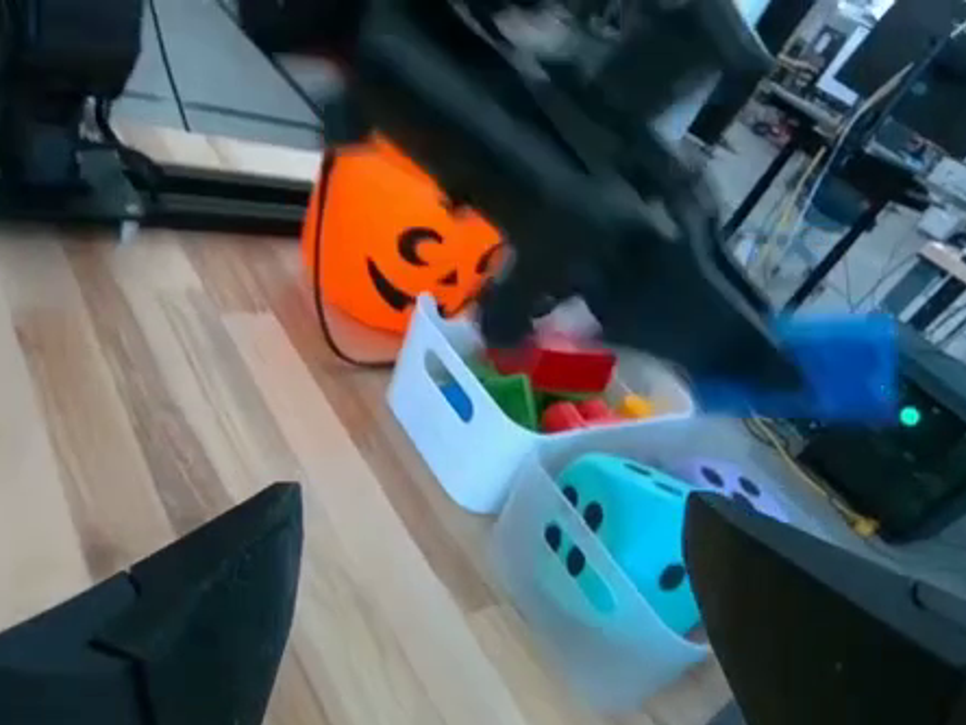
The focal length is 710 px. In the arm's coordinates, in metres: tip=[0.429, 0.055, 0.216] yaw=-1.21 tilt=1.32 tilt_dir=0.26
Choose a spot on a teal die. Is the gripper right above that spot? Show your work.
Teal die: pixel (623, 530)
Where the gripper would land: below the image
Gap right in the image ≈ 0.154 m
Gap up in the image ≈ 0.177 m
Image right, in the arm's axes = (cos(yaw), sin(yaw)) = (cos(-1.21), sin(-1.21)) = (0.353, -0.936)
Image up, in the arm's axes = (-sin(yaw), cos(yaw)) = (0.936, 0.353)
Move = gap right × image right + gap up × image up = 0.154 × (0.353, -0.936) + 0.177 × (0.936, 0.353) = (0.220, -0.082) m
Target = tip + move = (0.429, 0.055) + (0.220, -0.082) = (0.649, -0.027) m
Distance to move = √(0.220² + (-0.082)²) = 0.235 m
Lined up (within 0.02 m)? 0.235 ≥ 0.02, so no
